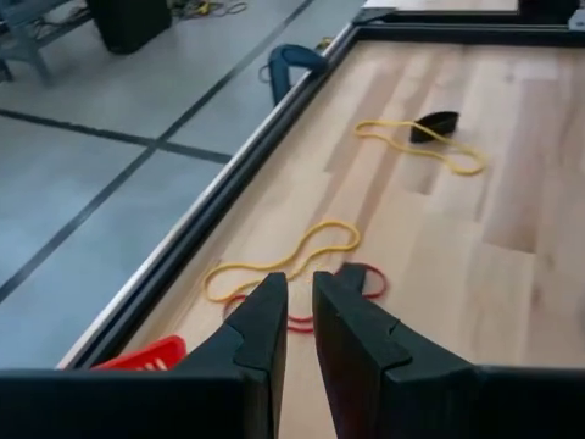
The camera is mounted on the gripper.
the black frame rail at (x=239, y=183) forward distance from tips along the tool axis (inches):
13
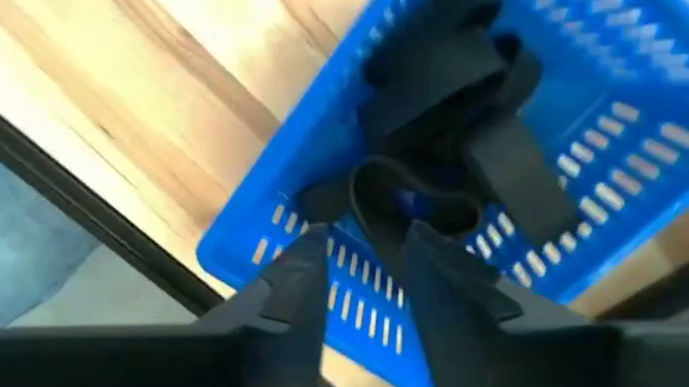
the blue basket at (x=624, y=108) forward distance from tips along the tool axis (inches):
2
